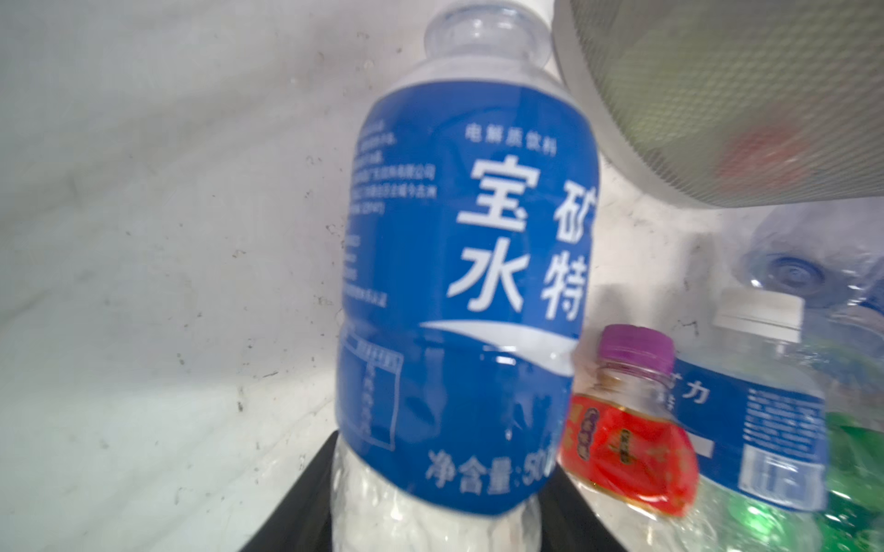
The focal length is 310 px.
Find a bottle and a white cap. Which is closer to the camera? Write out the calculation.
Bottle: pixel (474, 186), depth ≈ 5.8 cm
White cap: pixel (762, 313), depth ≈ 15.0 cm
Depths: 5.8 < 15.0
Answer: bottle
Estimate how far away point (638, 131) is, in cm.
14.6
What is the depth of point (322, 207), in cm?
13.5
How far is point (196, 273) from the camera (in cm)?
12.4
